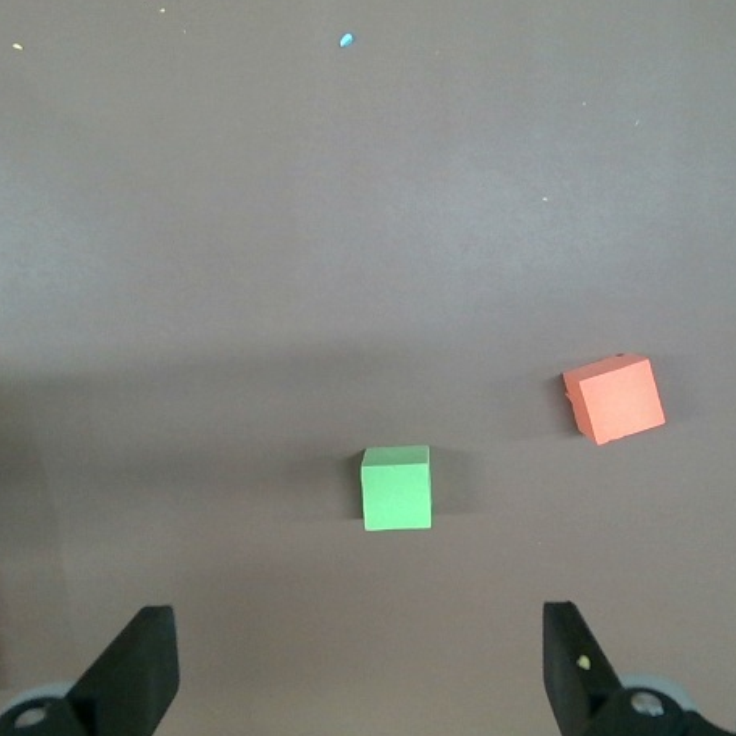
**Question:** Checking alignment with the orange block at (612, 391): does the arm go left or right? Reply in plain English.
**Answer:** Relative to the end effector, the orange block at (612, 391) falls on the right.

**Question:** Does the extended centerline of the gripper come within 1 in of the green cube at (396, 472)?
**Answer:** no

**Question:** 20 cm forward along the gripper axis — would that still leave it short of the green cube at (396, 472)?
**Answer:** yes

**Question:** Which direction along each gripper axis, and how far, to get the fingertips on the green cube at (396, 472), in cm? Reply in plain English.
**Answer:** Using the gripper's own axes, the move from the fingertips to the green cube at (396, 472) is 0.9 cm right, 6.0 cm down and 37.6 cm forward.

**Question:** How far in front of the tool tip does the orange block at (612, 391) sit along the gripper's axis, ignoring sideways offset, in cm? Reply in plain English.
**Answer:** Looking down the gripper's axis, the fingertips are behind the orange block at (612, 391) by 36.5 cm.

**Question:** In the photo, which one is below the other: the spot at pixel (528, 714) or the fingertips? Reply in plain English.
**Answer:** In the photo, the spot at pixel (528, 714) is below the fingertips.

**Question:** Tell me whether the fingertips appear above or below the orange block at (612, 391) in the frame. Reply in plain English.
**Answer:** The fingertips appear below the orange block at (612, 391) in the frame.

